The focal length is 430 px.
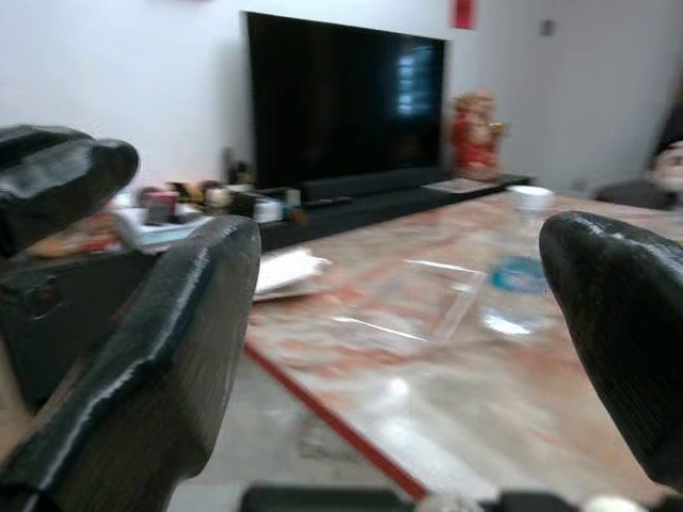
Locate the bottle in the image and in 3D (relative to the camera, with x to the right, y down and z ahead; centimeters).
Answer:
(518,267), at (15.6, 1.6, 38.1)

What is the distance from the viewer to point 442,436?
0.929 ft

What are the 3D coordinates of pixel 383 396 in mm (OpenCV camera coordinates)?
(32, 109, 322)

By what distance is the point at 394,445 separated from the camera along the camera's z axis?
276 mm

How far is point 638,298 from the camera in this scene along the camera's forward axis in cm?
6.8

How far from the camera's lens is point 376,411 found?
0.306 meters

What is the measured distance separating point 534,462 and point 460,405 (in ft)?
0.198

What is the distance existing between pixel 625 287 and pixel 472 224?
0.755 metres

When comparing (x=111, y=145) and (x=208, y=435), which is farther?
(x=111, y=145)

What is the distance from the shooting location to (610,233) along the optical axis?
0.081 metres

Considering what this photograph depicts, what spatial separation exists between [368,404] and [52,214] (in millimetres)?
241

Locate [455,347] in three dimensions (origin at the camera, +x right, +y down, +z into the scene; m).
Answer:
(0.102, 0.088, 0.387)

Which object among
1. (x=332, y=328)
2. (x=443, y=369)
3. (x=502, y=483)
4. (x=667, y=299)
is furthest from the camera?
(x=332, y=328)

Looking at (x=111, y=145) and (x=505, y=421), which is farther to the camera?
(x=505, y=421)

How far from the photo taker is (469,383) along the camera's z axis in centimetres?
33.8

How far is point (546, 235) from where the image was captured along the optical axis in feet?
0.327

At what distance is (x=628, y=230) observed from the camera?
0.080 meters
